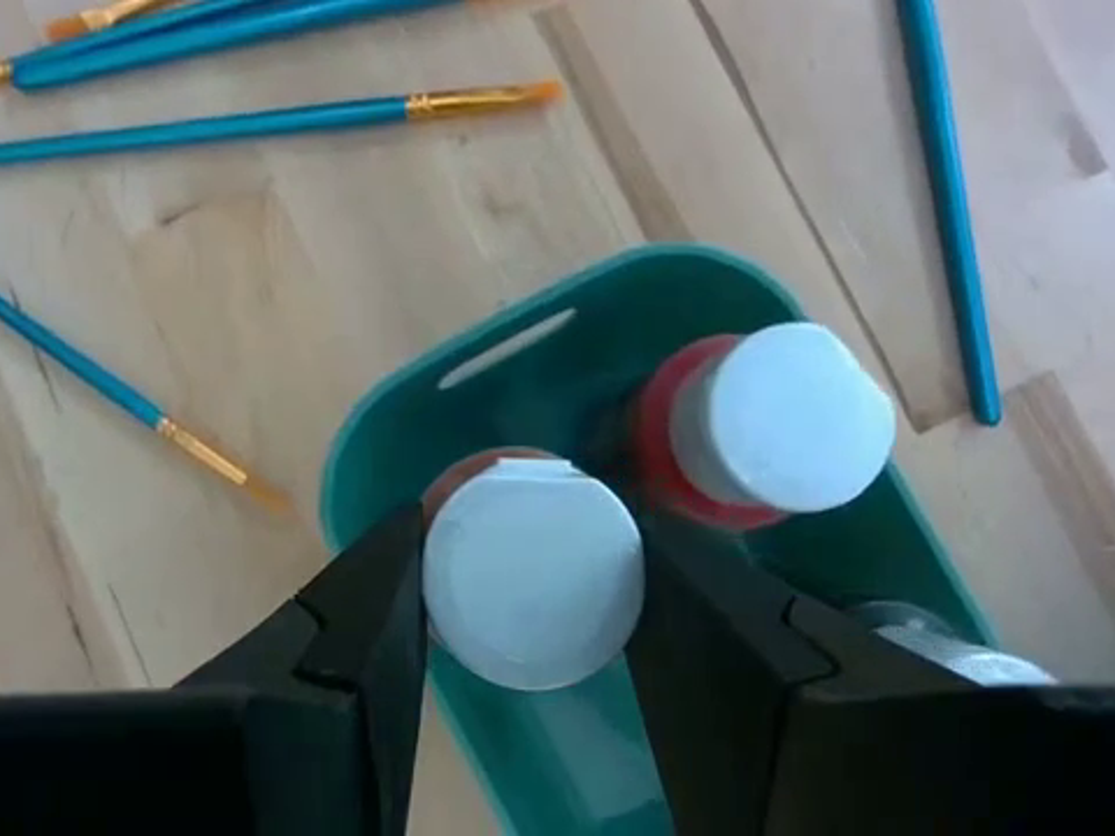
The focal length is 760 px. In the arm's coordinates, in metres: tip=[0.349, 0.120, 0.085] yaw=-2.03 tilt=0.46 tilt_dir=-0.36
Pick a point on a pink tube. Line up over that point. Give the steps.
Pink tube: at (783, 419)
Spot straight below the gripper: (539, 540)
Gap right in the image ≈ 0.034 m
Gap up in the image ≈ 0.017 m
Image right, in the arm's axes = (cos(yaw), sin(yaw)) = (cos(-2.03), sin(-2.03)) = (-0.443, -0.896)
Image up, in the arm's axes = (-sin(yaw), cos(yaw)) = (0.896, -0.443)
Move = gap right × image right + gap up × image up = 0.034 × (-0.443, -0.896) + 0.017 × (0.896, -0.443) = (0.000, -0.038) m
New position = tip + move = (0.349, 0.120) + (0.000, -0.038) = (0.349, 0.082) m
Length of the move = √(0.000² + (-0.038)²) = 0.038 m
Lined up already (within 0.02 m)? 0.038 ≥ 0.02, so no
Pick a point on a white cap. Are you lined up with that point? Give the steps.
White cap: at (535, 577)
Spot straight below the gripper: (539, 540)
Gap right in the image ≈ 0.000 m
Gap up in the image ≈ -0.004 m
Image right, in the arm's axes = (cos(yaw), sin(yaw)) = (cos(-2.03), sin(-2.03)) = (-0.443, -0.896)
Image up, in the arm's axes = (-sin(yaw), cos(yaw)) = (0.896, -0.443)
Move = gap right × image right + gap up × image up = 0.000 × (-0.443, -0.896) + (-0.004) × (0.896, -0.443) = (-0.004, 0.002) m
New position = tip + move = (0.349, 0.120) + (-0.004, 0.002) = (0.345, 0.122) m
Length of the move = √((-0.004)² + 0.002²) = 0.004 m
Lined up (within 0.02 m)? 0.004 < 0.02, so yes
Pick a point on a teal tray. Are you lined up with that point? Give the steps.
Teal tray: at (421, 398)
Spot straight below the gripper: (539, 540)
Gap right in the image ≈ -0.022 m
Gap up in the image ≈ 0.026 m
Image right, in the arm's axes = (cos(yaw), sin(yaw)) = (cos(-2.03), sin(-2.03)) = (-0.443, -0.896)
Image up, in the arm's axes = (-sin(yaw), cos(yaw)) = (0.896, -0.443)
Move = gap right × image right + gap up × image up = -0.022 × (-0.443, -0.896) + 0.026 × (0.896, -0.443) = (0.033, 0.008) m
New position = tip + move = (0.349, 0.120) + (0.033, 0.008) = (0.382, 0.128) m
Length of the move = √(0.033² + 0.008²) = 0.034 m
Lined up (within 0.02 m)? 0.034 ≥ 0.02, so no
